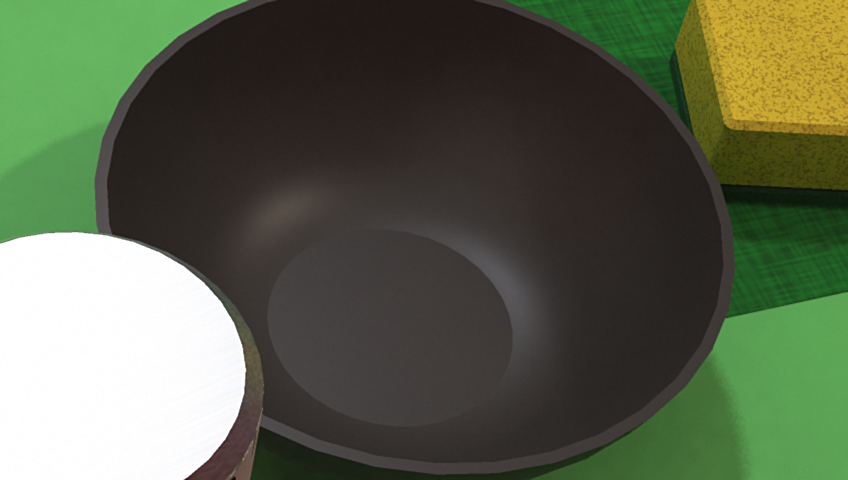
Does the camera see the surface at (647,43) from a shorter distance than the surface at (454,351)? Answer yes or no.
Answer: No
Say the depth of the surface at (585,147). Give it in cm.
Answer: 58 cm
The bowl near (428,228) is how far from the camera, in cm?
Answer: 59 cm
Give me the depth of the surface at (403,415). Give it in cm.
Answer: 54 cm
